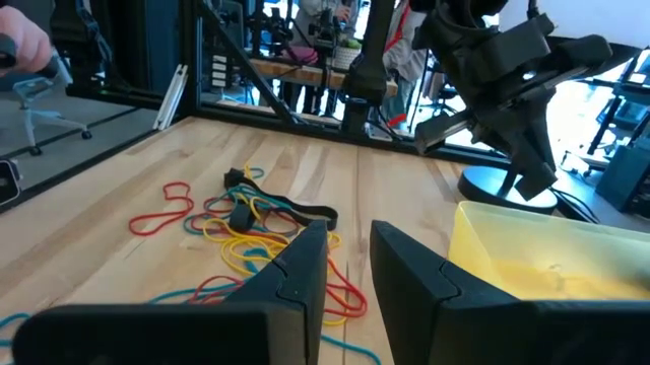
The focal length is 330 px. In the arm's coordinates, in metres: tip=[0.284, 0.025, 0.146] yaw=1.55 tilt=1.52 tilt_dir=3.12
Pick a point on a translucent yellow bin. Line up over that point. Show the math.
Translucent yellow bin: at (549, 258)
Where the gripper would land: below the picture
Error right in the picture ~ 0.282 m
Error up in the picture ~ 0.236 m
Picture right, in the arm's axes = (cos(yaw), sin(yaw)) = (cos(1.55), sin(1.55)) = (0.021, 1.000)
Picture up, in the arm's axes = (-sin(yaw), cos(yaw)) = (-1.000, 0.021)
Move = error right * picture right + error up * picture up = 0.282 * (0.021, 1.000) + 0.236 * (-1.000, 0.021) = (-0.230, 0.287) m
New position = tip + move = (0.284, 0.025) + (-0.230, 0.287) = (0.054, 0.312) m
Distance to move = sqrt((-0.230)**2 + 0.287**2) = 0.368 m
Lined up to begin with (within 0.02 m)? 0.368 >= 0.02, so no
